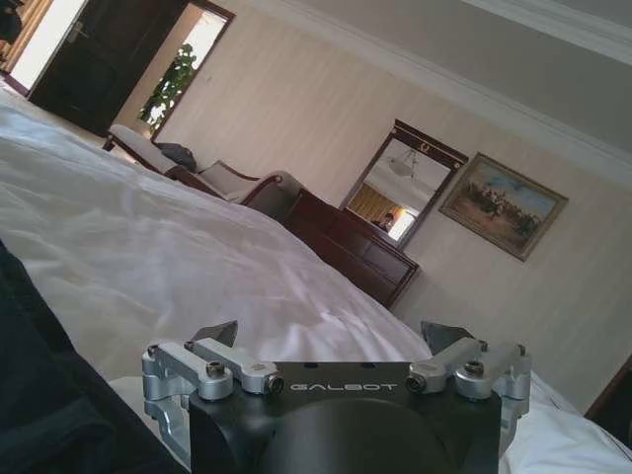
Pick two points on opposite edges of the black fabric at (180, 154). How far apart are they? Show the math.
Actual size ≈ 39.0 cm
Edges: (161, 143), (196, 164)
Size in the image = √((196 - 161)² + (164 - 143)²) = 41 px
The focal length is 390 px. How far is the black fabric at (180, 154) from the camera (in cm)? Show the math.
Depth = focal length · actual size / size in the image = 390 · 39.0 / 41 = 371.0 cm
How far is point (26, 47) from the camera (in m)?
4.036
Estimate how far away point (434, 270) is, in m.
3.311
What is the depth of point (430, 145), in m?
3.409
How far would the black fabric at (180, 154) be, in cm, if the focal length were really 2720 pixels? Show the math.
Depth = focal length · actual size / size in the image = 2720 · 39.0 / 41 = 2587.3 cm
